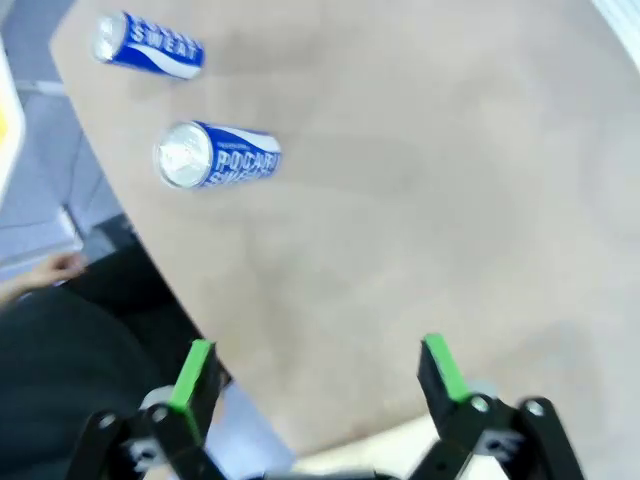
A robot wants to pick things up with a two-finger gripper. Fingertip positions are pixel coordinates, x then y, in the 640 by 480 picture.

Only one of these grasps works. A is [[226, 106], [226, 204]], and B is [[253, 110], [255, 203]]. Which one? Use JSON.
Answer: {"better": "A", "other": "misses"}

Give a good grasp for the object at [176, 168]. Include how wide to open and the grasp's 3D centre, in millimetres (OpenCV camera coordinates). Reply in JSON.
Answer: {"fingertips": [[203, 199], [207, 111]], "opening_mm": 71, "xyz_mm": [-91, -73, 275]}

